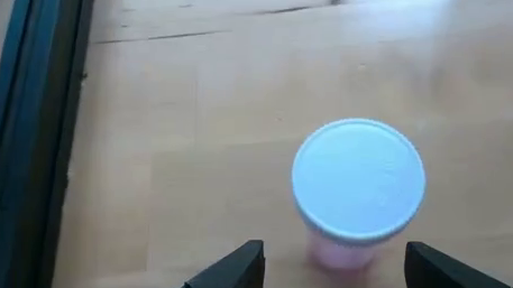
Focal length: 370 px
The span of the white cap located at (357, 169) from edge to edge is 26mm.
